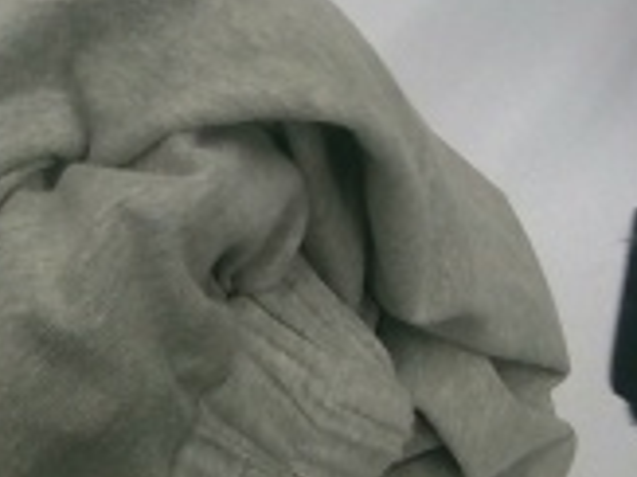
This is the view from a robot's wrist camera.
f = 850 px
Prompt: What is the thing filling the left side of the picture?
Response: It is a crumpled grey-green piece of cloth, probably a garment.

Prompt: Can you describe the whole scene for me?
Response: A rumpled grey-green piece of fabric, with deep folds and a ribbed-looking section, lies on a plain pale surface. A dark object, possibly part of the gripper, pokes in at the right edge. The picture is a little blurry.

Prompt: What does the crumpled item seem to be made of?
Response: Soft knit fabric

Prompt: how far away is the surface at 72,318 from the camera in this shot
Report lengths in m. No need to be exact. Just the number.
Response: 0.13

